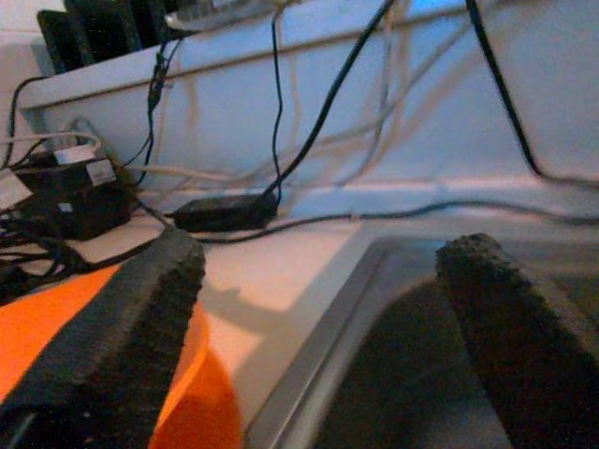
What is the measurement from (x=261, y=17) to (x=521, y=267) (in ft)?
1.288

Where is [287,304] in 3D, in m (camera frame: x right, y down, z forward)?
(-0.007, 0.071, 0.300)

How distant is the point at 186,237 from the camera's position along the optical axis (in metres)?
0.093

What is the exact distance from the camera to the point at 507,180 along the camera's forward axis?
0.359 metres

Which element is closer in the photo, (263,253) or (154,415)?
(154,415)

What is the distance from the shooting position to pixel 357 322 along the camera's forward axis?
0.873ft

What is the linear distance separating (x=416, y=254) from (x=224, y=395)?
0.209m

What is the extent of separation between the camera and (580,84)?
30.1 centimetres

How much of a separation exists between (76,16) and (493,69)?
0.616 metres

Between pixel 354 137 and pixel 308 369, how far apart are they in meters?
0.258

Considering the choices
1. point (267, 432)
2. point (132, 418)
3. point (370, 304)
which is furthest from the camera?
point (370, 304)

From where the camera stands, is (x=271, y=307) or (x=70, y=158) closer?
(x=271, y=307)

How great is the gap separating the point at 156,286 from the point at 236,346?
0.205 m

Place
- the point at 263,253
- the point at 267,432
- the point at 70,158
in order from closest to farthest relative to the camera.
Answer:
the point at 267,432 → the point at 263,253 → the point at 70,158

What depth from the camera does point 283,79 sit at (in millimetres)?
411

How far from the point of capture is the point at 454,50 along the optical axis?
327 mm

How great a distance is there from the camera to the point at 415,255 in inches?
13.25

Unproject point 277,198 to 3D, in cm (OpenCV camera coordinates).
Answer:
(-2.5, -2.2, 47.0)

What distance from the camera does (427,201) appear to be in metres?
0.397

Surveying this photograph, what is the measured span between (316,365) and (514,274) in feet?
0.583

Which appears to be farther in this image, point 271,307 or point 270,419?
point 271,307

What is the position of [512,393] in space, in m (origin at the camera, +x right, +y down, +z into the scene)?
(0.043, 0.036, 0.074)

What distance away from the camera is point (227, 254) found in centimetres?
41.1
